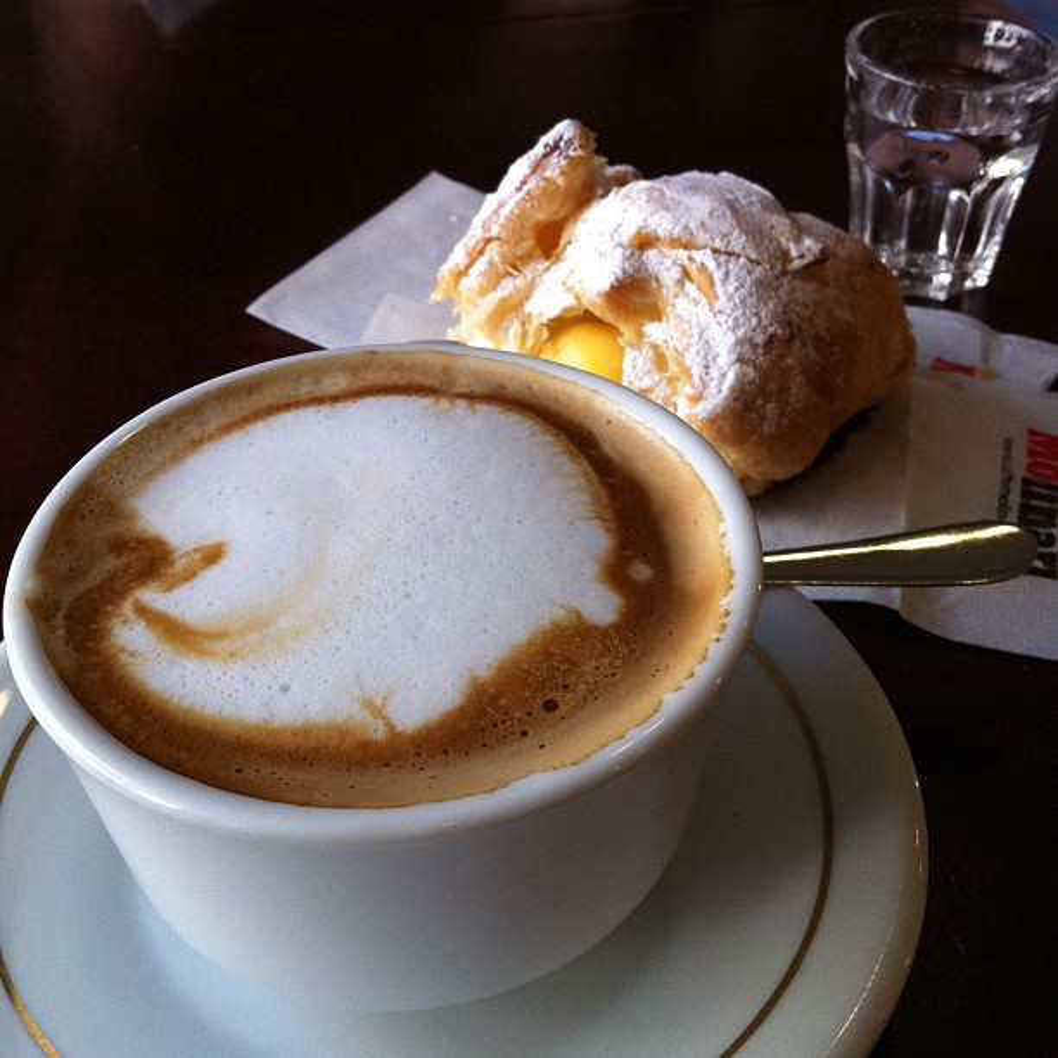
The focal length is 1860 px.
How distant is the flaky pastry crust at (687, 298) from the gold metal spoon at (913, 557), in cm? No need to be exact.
~8 centimeters

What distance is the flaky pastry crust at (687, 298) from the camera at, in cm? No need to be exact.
~35 centimeters

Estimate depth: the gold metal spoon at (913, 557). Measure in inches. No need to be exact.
~11 inches

